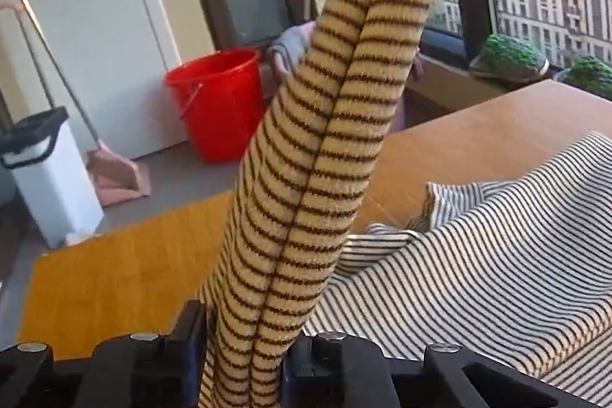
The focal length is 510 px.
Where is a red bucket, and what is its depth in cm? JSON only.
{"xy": [218, 93], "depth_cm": 166.2}
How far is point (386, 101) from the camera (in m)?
0.08
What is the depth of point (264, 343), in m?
0.10
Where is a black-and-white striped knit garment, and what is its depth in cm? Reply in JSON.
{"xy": [608, 282], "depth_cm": 19.2}
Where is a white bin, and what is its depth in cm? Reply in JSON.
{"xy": [39, 152], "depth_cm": 138.1}
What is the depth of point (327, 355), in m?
0.10
